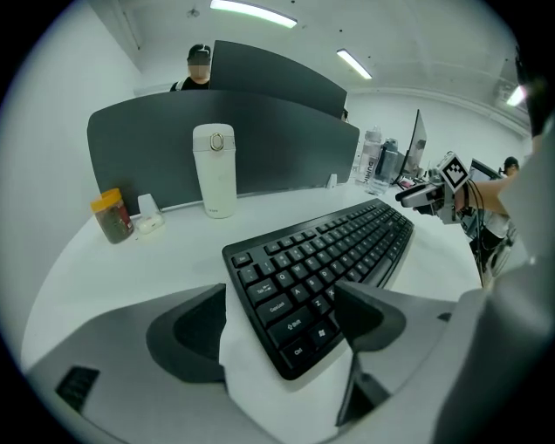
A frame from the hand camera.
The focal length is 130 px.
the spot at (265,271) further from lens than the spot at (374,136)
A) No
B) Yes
A
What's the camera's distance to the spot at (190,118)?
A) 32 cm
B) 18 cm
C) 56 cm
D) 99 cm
B
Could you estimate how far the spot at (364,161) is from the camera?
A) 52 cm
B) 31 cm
A
